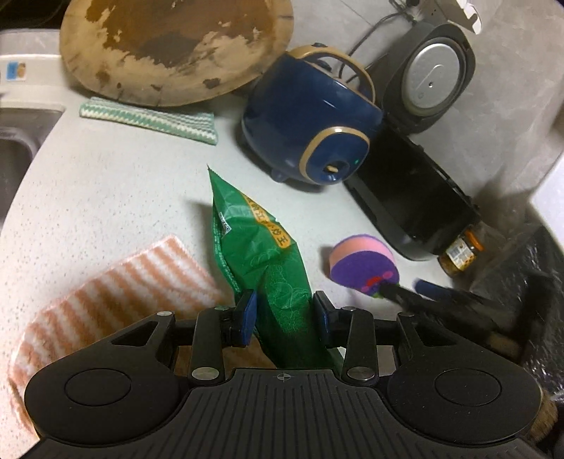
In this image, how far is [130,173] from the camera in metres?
0.262

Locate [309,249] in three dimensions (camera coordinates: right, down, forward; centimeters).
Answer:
(3.4, 1.9, 34.0)

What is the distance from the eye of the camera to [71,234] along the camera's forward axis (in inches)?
6.85

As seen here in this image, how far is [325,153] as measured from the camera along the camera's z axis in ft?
1.163

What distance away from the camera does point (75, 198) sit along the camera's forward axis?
0.198 meters

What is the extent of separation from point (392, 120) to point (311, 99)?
1.112 feet

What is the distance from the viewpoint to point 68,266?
0.156 m

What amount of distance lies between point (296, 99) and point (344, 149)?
9.9cm

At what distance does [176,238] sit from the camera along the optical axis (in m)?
0.233

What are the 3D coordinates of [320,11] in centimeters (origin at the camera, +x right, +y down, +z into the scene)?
(7.5, -44.3, 38.1)

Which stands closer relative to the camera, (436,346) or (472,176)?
(436,346)

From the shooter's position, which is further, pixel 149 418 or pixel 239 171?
pixel 239 171

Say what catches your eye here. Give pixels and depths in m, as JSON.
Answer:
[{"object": "green wrapper", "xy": [259, 254], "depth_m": 0.152}]

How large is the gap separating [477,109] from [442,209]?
0.442 meters

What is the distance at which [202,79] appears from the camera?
0.353 m

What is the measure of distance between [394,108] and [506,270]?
441mm

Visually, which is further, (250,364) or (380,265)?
(380,265)

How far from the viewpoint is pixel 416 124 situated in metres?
0.589
